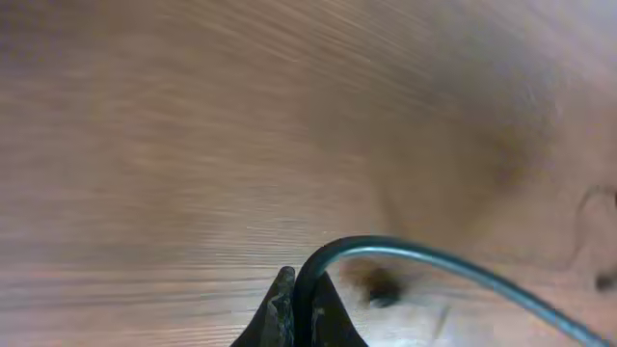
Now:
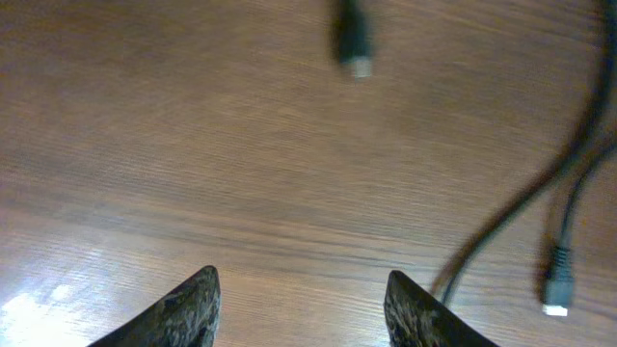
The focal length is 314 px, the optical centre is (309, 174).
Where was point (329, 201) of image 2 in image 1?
[244, 238]
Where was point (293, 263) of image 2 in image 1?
[213, 305]
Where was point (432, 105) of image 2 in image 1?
[326, 144]
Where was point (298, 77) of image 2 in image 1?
[207, 122]
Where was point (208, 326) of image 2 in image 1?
on the gripper
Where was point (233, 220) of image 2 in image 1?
[145, 272]
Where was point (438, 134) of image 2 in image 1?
[332, 168]
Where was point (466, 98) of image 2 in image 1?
[350, 138]
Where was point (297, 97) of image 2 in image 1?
[207, 142]
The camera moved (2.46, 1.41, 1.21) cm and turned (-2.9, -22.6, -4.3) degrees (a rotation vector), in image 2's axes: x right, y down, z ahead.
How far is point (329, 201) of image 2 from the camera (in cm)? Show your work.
Match in image 1: (244, 238)
Lens distortion: small
Without the rotation = (244, 238) rotated by (2.9, 22.6, 4.3) degrees = (365, 221)
Parallax in x = 365 − 329 = 36 px
Pixels from centre = 365 − 309 = 56 px
Depth = (focal length × move right − pixels from centre × move ahead) / parallax = (314 × 2.46 − 56 × 1.21) / 36 = (772.44 − 67.76) / 36 = 704.68 / 36 = 19.6 cm
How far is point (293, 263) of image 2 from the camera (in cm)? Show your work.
Match in image 1: (213, 305)
Lens distortion: small
Without the rotation = (213, 305) rotated by (2.9, 22.6, 4.3) degrees = (332, 279)
Parallax in x = 332 − 293 = 39 px
Pixels from centre = 332 − 309 = 23 px
Depth = (focal length × move right − pixels from centre × move ahead) / parallax = (314 × 2.46 − 23 × 1.21) / 39 = (772.44 − 27.83) / 39 = 744.61 / 39 = 19.1 cm
